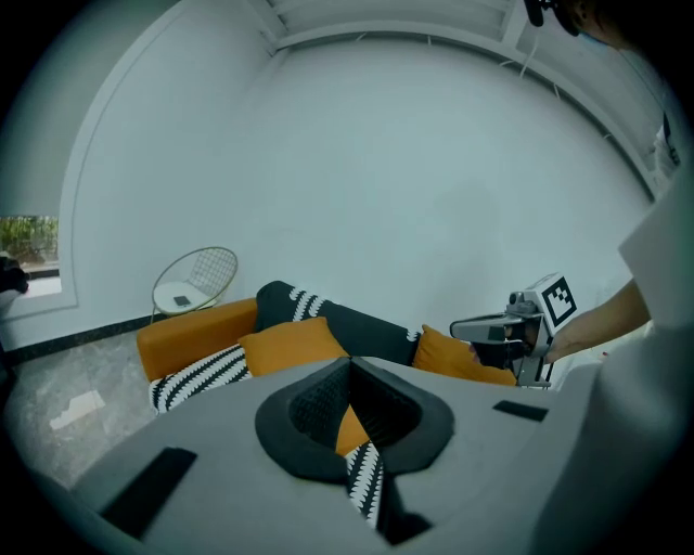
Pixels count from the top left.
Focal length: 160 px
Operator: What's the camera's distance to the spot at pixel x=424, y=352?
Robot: 54.0 centimeters
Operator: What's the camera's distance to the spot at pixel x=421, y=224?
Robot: 68.2 centimeters
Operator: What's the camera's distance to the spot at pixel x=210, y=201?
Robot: 100.3 centimeters
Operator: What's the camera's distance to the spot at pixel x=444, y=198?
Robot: 64.5 centimeters
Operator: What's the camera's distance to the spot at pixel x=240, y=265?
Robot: 95.3 centimeters
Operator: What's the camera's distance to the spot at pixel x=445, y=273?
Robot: 67.0 centimeters
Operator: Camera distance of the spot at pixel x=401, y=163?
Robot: 67.8 centimeters
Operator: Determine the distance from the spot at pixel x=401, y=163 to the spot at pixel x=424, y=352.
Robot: 83.8 centimeters
